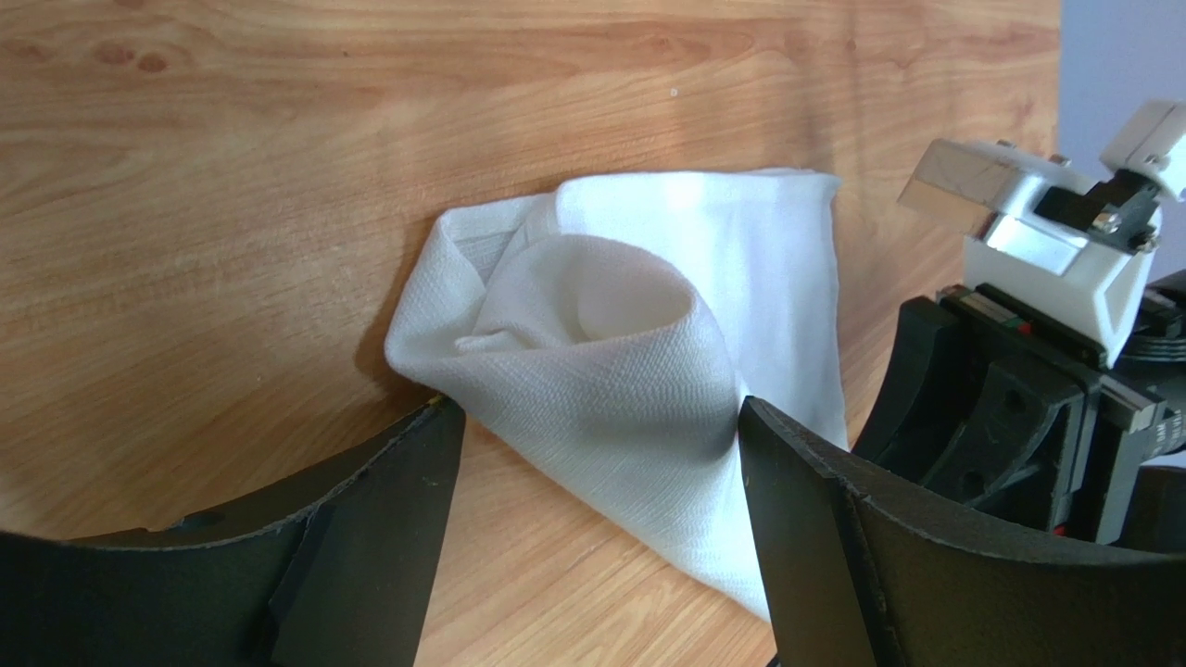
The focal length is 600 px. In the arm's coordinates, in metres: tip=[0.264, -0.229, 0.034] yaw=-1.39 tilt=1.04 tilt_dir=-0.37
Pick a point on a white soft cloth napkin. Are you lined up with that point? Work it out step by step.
White soft cloth napkin: pixel (619, 302)
Where the gripper would land if lowered straight down: (598, 415)
Offset right in the picture ≈ 0.005 m
Offset up in the picture ≈ 0.028 m
Picture right, in the arm's axes = (cos(yaw), sin(yaw)) = (cos(-1.39), sin(-1.39)) = (0.180, -0.984)
Picture up, in the arm's axes = (-sin(yaw), cos(yaw)) = (0.984, 0.180)
Move = offset right × picture right + offset up × picture up = 0.005 × (0.180, -0.984) + 0.028 × (0.984, 0.180) = (0.028, 0.000) m
Goal = tip + move = (0.264, -0.229) + (0.028, 0.000) = (0.292, -0.229) m
Distance to move = √(0.028² + 0.000²) = 0.028 m
Lined up (within 0.02 m)? 0.028 ≥ 0.02, so no
